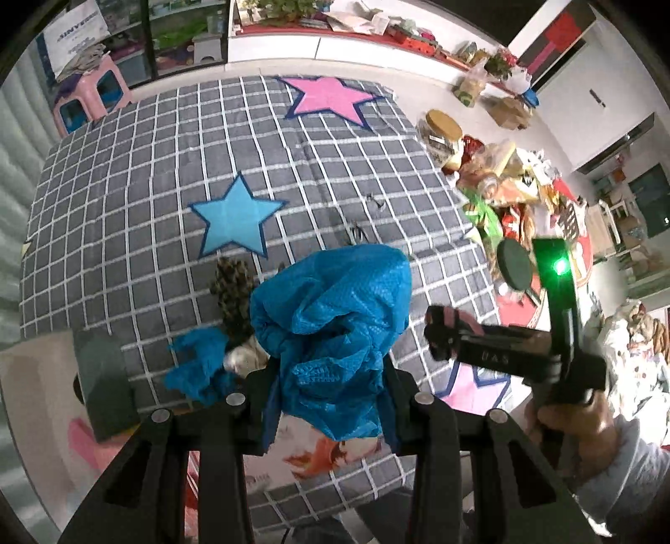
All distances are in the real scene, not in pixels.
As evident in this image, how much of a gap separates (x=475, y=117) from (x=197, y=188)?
232.2cm

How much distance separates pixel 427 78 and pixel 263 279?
2236mm

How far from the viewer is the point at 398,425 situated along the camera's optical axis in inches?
2.68

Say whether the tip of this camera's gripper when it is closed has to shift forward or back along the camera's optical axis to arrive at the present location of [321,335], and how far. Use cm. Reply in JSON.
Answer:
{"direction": "back", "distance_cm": 3.7}

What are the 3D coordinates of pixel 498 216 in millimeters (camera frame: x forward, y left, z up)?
(587, -475, 193)

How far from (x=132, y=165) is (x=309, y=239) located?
1.039 ft

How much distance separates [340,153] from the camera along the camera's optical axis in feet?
1.22

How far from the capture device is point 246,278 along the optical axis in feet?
0.79

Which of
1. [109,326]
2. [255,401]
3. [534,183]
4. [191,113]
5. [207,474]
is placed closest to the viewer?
[207,474]

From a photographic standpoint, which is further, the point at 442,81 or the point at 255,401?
the point at 442,81

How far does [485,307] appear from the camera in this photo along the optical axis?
1.205ft

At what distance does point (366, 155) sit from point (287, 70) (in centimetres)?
139.4

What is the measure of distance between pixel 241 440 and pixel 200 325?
23.7 centimetres

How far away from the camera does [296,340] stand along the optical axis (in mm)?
95

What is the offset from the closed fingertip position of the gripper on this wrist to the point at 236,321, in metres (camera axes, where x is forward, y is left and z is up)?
(0.110, 0.090, 0.000)

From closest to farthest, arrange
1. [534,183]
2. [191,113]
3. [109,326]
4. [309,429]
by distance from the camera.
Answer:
[309,429] < [109,326] < [191,113] < [534,183]

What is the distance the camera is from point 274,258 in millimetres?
308

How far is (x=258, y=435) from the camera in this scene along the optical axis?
0.07 metres

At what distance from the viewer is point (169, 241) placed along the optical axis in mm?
279

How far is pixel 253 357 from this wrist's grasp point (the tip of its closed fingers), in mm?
132

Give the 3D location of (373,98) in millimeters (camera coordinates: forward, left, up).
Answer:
(436, -95, 399)

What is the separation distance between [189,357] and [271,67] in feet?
5.60

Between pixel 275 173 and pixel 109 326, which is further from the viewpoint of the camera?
pixel 275 173

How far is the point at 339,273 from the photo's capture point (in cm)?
9.6

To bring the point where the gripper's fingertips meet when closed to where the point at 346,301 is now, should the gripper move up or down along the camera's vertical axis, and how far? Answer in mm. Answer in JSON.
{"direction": "up", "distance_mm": 29}

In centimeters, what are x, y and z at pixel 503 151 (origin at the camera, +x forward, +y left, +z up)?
(61.4, -57.3, 44.3)

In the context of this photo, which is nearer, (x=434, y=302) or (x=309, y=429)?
(x=309, y=429)
